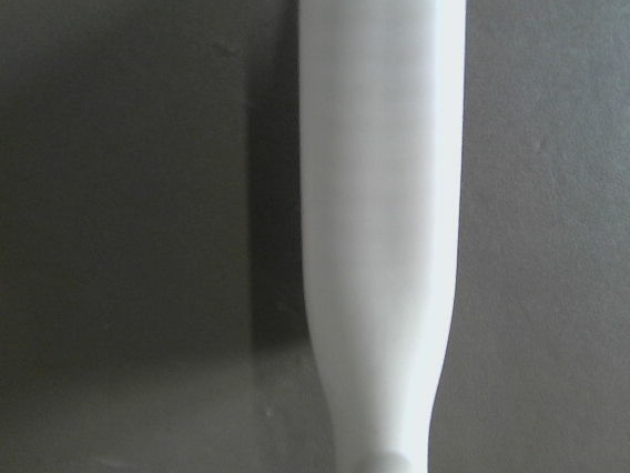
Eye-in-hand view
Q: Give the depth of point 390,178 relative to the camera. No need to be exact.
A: approx. 0.12 m
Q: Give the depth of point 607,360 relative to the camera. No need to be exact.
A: approx. 0.19 m
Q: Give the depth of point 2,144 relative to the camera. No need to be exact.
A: approx. 0.18 m
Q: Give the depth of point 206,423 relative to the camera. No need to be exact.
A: approx. 0.19 m
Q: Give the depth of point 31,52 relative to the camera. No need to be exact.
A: approx. 0.18 m
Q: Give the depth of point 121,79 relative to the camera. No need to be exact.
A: approx. 0.18 m
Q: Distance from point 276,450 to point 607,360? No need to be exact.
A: approx. 0.13 m
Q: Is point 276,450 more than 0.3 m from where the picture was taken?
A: no
